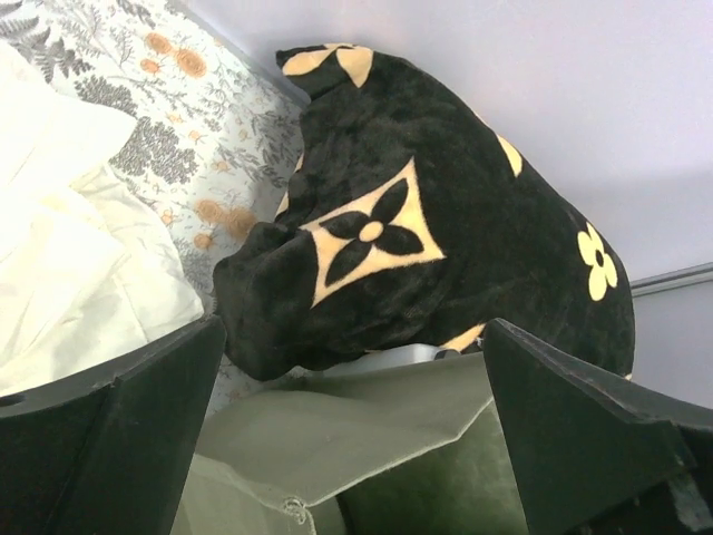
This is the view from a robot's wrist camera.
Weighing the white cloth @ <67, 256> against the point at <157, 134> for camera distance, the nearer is the white cloth @ <67, 256>.
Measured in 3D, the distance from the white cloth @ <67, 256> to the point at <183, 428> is 30.1 centimeters.
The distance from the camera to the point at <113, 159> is 44.6 centimeters.
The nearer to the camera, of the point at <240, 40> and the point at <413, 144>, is the point at <413, 144>.
